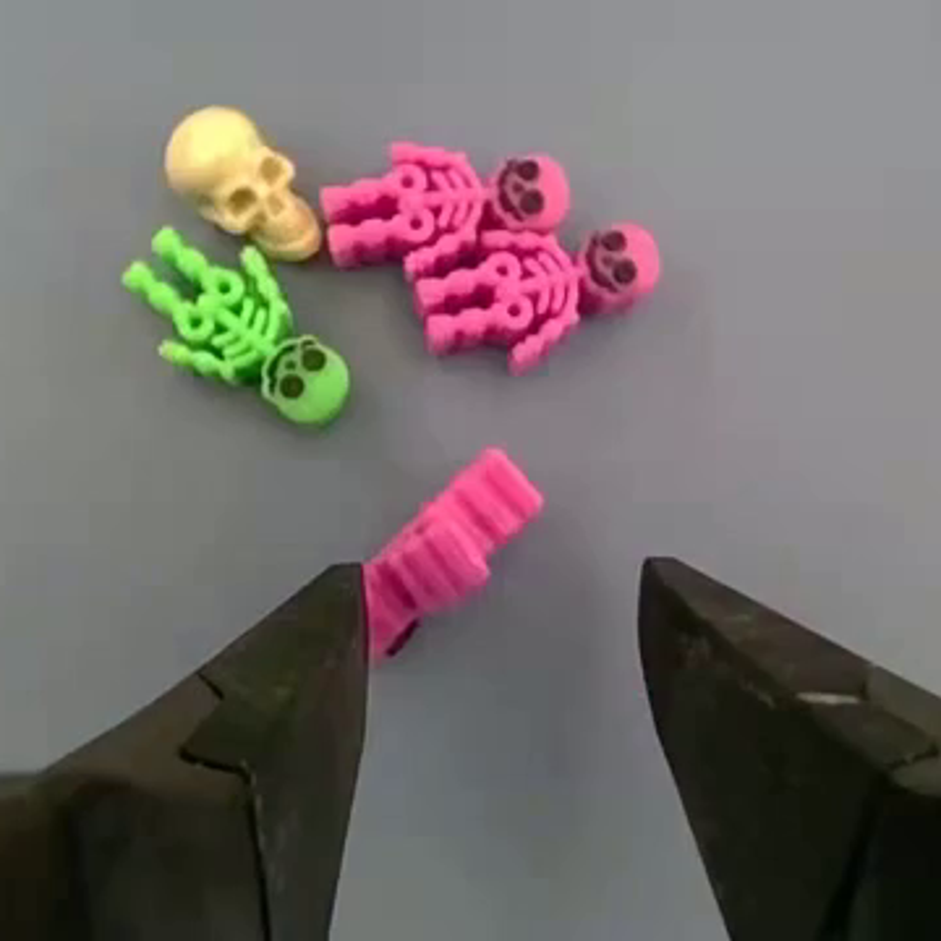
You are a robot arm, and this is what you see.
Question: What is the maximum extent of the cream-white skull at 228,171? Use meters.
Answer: It comes to about 0.025 metres.

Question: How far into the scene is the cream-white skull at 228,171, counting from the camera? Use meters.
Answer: The depth is 0.117 metres.

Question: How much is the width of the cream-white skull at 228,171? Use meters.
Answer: 0.013 metres or so.

